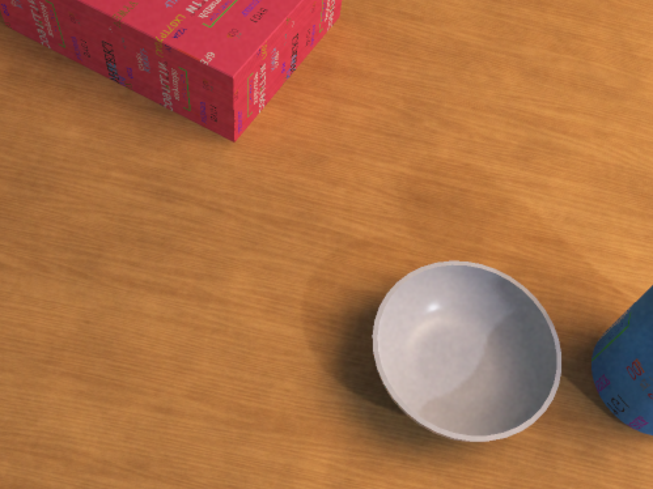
In this image, the depth of the surface at (598, 75) is roughly 0.601 metres.
In this image, the depth of the surface at (270, 315) is roughly 0.459 metres.
In this image, the depth of the bowl at (466, 351) is roughly 0.454 metres.
In this image, the depth of the surface at (505, 327) is roughly 0.457 metres.
